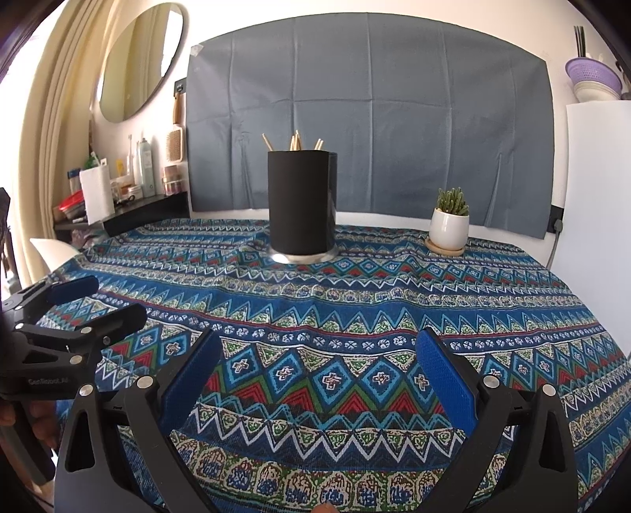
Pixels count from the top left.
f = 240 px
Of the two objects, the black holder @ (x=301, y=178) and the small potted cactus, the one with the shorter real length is the small potted cactus.
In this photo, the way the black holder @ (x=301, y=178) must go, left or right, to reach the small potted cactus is right.
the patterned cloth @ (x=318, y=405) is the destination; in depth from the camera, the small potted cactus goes closer
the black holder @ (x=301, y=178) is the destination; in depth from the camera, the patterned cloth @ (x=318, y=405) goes farther
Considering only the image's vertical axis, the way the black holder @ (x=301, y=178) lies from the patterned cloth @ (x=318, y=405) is up.
